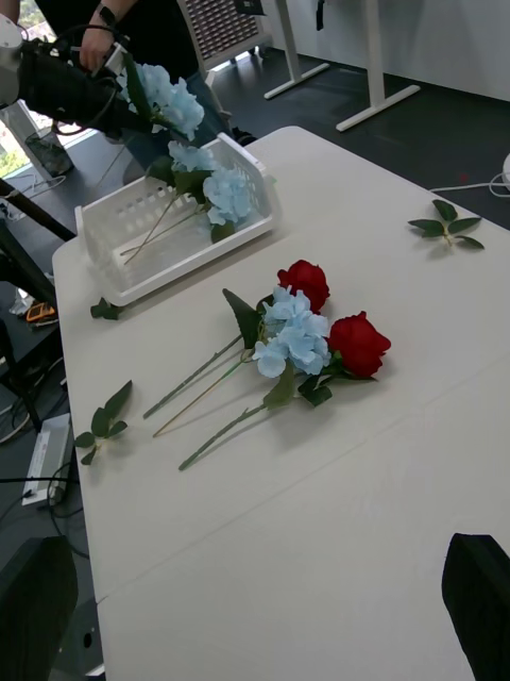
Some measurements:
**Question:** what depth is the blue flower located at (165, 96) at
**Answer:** Close to 70.6 centimeters.

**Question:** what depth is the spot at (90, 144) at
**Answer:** Close to 408.4 centimeters.

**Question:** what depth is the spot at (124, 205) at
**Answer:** Close to 91.9 centimeters.

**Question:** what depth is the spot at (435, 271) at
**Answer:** Close to 61.9 centimeters.

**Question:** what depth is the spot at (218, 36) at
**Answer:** Close to 388.3 centimeters.

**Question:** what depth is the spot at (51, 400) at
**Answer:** Close to 179.8 centimeters.

